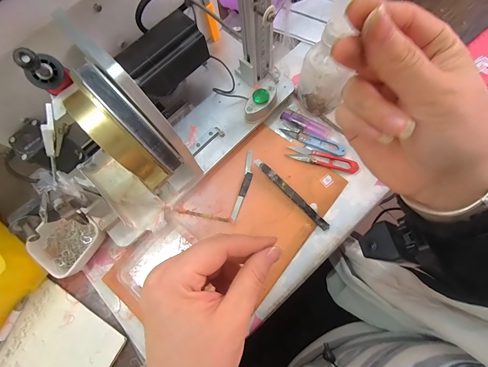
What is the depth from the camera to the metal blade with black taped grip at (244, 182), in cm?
36.5
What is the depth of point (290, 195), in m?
0.349
